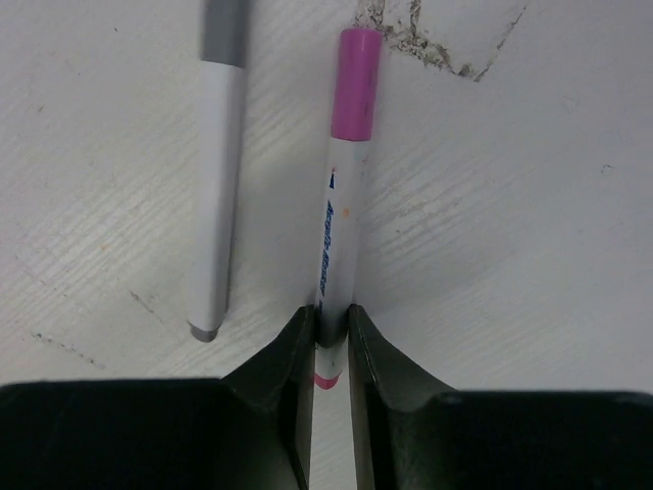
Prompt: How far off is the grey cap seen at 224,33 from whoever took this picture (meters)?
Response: roughly 0.116 m

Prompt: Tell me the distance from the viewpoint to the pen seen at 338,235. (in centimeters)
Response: roughly 13.1 cm

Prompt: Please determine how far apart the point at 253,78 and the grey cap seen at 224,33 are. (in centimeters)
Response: roughly 1.4 cm

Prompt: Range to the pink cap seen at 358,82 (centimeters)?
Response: roughly 11.5 cm

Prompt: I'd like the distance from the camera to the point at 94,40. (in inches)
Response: roughly 4.6 in

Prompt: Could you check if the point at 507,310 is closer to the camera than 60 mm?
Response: no

